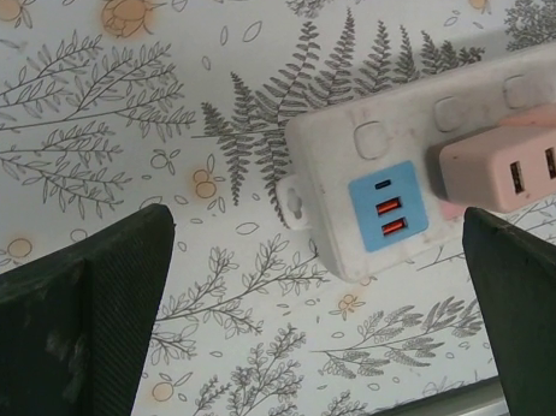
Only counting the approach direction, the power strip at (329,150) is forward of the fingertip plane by 51 mm.
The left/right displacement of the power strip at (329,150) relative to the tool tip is 5 mm right.
